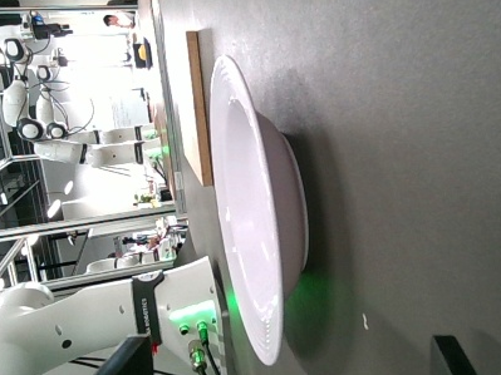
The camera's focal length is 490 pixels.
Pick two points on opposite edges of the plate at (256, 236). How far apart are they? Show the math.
Real size ≈ 15.6 cm
Edges: (246, 81), (279, 350)
Size in the image = sqrt((279 - 246)^2 + (350 - 81)^2) = 271 px
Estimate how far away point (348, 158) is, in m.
0.239
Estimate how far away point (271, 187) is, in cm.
26.5
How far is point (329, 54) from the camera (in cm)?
24.4
